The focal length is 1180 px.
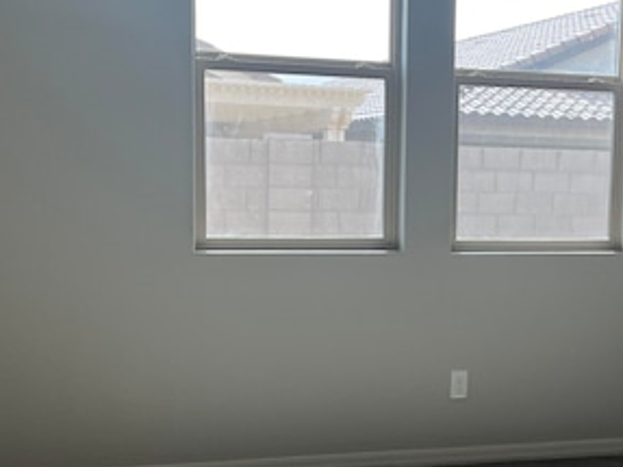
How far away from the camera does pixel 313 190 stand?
4.60 m

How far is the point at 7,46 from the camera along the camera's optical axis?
166 inches

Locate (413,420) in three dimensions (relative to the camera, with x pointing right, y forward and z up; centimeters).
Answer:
(41, 469, -75)

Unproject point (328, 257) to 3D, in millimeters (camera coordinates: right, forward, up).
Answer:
(68, 4571, -94)

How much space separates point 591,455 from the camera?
4.88 metres

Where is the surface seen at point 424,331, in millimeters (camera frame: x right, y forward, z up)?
(453, 4696, -392)

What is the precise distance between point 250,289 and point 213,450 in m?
0.63

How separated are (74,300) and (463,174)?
1.61m

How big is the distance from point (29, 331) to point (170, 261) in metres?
0.56

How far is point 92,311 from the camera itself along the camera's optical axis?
433cm

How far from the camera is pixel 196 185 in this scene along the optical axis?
446cm

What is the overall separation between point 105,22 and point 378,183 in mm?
1191

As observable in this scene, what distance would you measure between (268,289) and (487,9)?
1.43m

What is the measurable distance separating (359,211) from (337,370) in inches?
24.8

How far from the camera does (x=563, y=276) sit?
4.85m

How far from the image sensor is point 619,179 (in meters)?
4.95

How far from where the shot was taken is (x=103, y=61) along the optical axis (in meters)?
4.32

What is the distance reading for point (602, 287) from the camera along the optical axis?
490 cm
